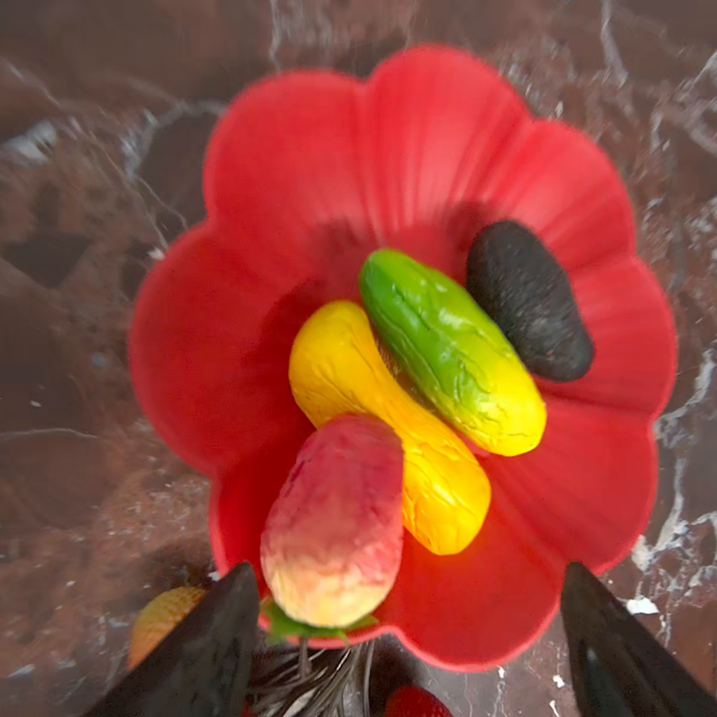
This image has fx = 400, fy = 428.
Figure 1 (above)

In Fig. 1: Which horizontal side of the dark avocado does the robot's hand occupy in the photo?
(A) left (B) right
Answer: (A)
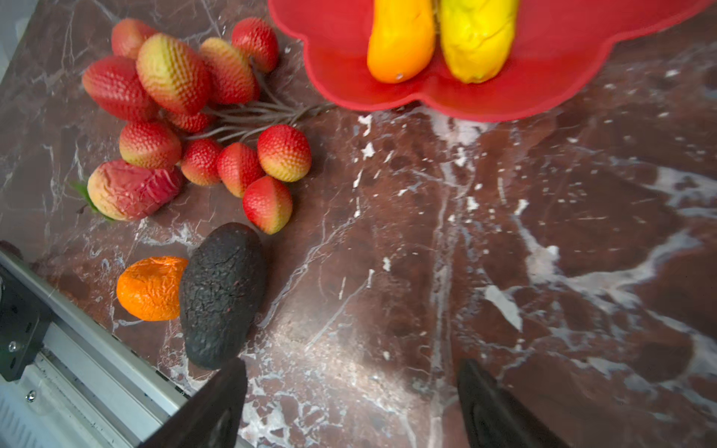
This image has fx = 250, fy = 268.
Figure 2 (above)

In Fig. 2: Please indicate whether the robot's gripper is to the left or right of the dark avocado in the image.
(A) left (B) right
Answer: (B)
